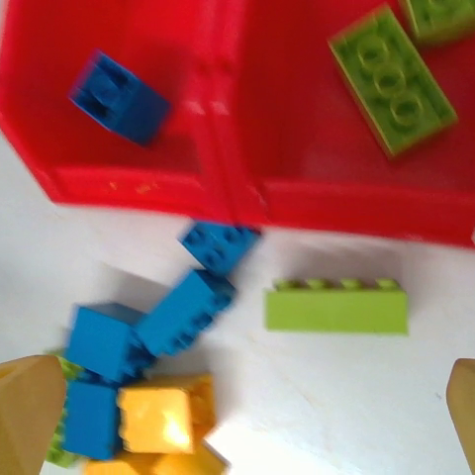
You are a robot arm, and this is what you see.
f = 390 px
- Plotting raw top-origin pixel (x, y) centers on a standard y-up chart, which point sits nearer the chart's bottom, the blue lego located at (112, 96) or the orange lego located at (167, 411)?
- The blue lego.
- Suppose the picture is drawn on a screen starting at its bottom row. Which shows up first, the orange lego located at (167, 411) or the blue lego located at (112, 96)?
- The orange lego.
